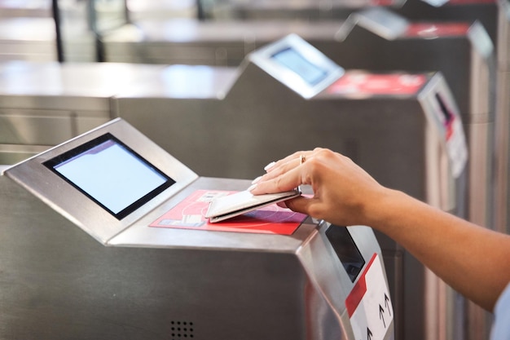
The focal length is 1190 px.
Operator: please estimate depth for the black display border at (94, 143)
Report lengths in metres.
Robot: 1.63 m.
